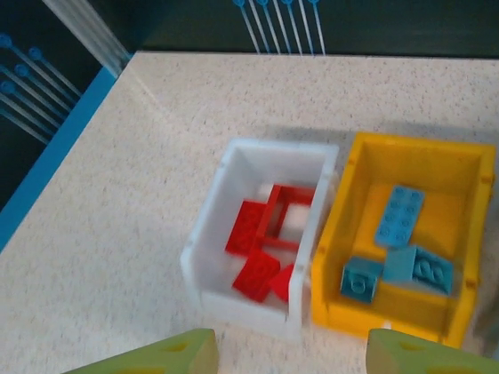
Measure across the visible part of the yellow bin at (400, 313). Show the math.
Actual span ≈ 12.1 cm
Opposite edges: (324, 226), (481, 249)
Span in pixels = sqrt((481 - 324)^2 + (249 - 226)^2) = 159 px
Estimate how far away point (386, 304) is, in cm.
32.8
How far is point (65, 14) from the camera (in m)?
0.58
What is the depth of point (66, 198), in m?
0.52
